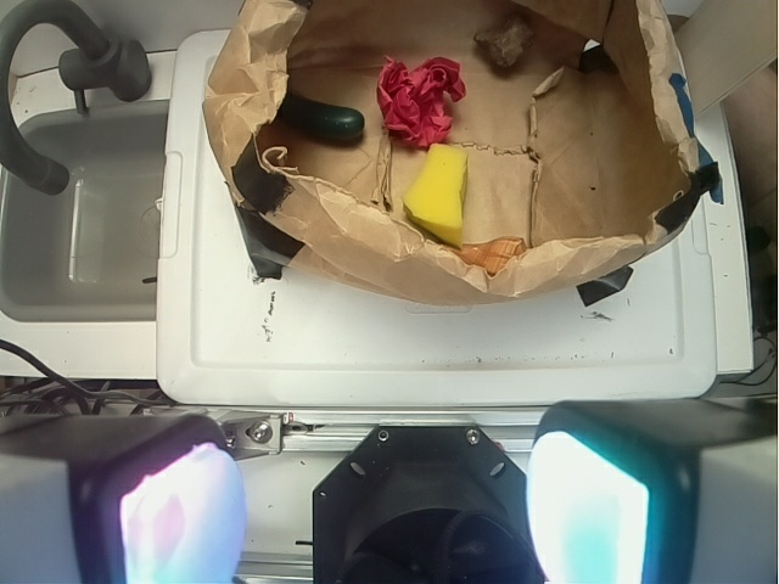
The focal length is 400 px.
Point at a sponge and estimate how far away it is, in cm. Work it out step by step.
Position in the image: (441, 194)
Edge pixels: (432, 233), (437, 144)
Size in the image = sqrt((437 - 432)**2 + (233 - 144)**2) = 89 px
True size ~ 6.0 cm
Depth = focal length * true size / size in the image = 400 * 6.0 / 89 = 27.0 cm
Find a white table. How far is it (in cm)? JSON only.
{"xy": [425, 353], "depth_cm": 28.8}
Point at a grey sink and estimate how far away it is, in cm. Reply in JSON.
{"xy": [73, 232], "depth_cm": 31.4}
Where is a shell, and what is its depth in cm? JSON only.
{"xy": [492, 253], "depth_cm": 26.7}
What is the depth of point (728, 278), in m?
0.288
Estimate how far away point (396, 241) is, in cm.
16.8
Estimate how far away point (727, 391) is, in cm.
28.3
